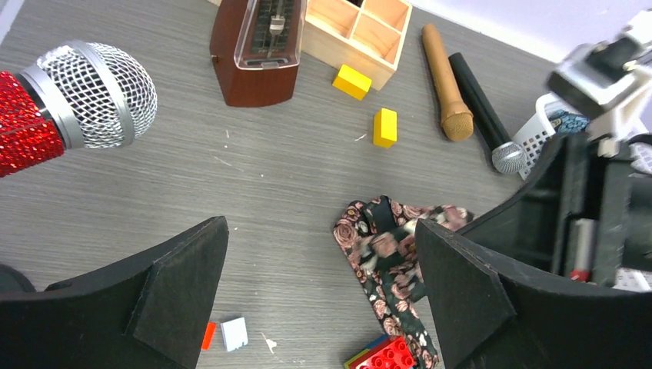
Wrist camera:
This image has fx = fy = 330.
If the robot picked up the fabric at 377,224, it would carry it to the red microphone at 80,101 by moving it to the left in the frame.
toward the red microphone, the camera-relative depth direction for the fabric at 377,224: closer
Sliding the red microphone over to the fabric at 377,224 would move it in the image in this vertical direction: down.
